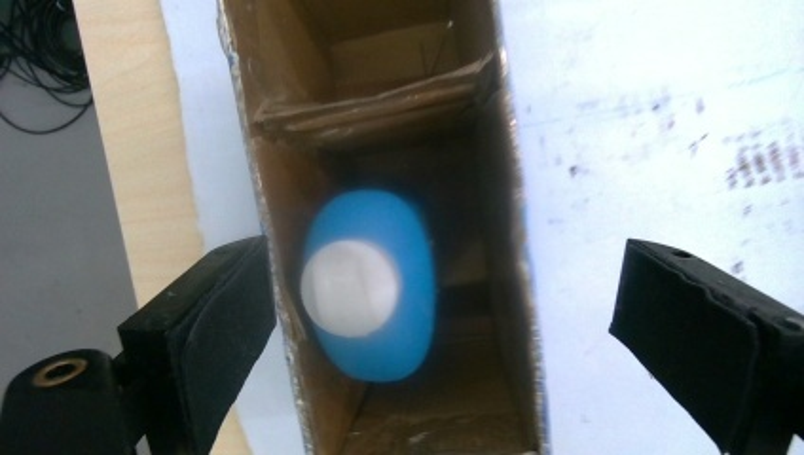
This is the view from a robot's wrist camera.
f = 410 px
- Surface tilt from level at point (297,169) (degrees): 87
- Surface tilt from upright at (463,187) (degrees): 88
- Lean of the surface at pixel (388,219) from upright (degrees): 37
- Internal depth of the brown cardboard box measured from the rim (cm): 17
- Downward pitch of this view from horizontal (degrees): 83
